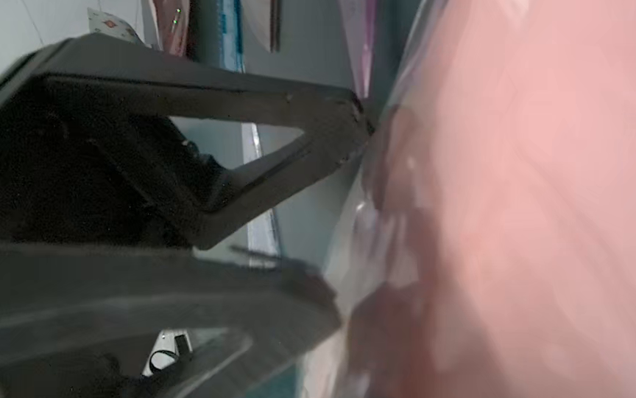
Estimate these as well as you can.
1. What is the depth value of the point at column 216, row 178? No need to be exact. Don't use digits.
fourteen centimetres
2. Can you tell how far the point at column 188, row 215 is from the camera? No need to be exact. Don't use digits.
fourteen centimetres
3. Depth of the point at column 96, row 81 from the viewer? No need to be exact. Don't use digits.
twelve centimetres
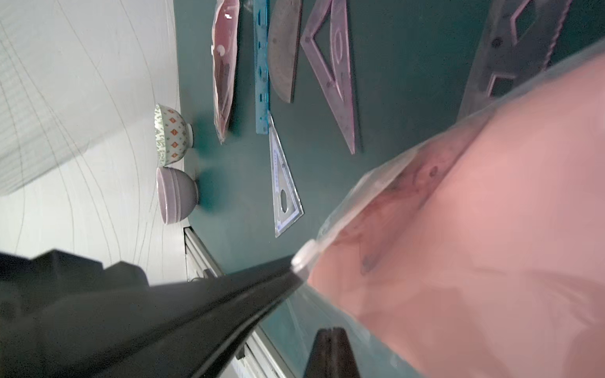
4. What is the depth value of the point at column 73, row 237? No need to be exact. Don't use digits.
sixty-two centimetres
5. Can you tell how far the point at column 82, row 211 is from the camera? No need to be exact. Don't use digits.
sixty-two centimetres
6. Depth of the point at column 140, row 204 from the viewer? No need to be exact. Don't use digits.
sixty-eight centimetres
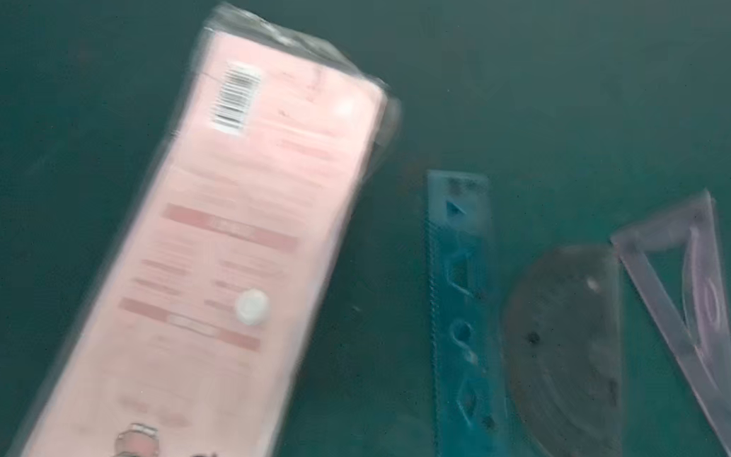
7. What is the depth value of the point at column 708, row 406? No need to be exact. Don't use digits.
twenty centimetres
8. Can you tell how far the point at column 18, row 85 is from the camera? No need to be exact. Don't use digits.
twenty-one centimetres
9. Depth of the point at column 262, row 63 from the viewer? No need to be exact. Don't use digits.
twenty-one centimetres
